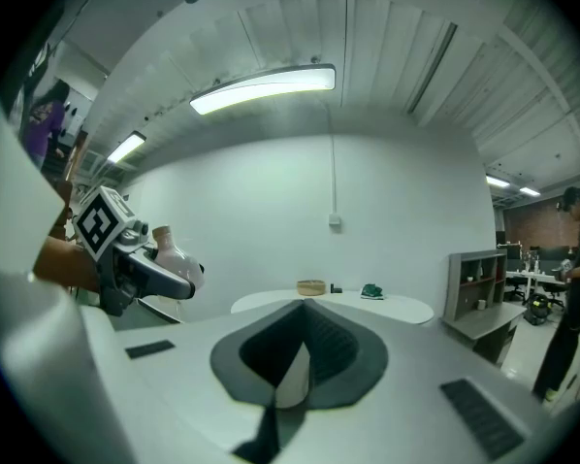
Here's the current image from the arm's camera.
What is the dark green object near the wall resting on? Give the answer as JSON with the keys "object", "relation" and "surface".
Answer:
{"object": "dark green object", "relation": "on", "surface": "white table"}
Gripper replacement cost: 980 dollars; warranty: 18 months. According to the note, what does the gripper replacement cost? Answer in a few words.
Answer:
980 dollars
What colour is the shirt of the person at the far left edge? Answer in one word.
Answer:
Purple
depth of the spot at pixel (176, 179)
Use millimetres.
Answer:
1645 mm
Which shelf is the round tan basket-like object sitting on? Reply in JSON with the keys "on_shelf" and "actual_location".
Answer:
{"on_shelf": false, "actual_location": "on the white table by the wall"}
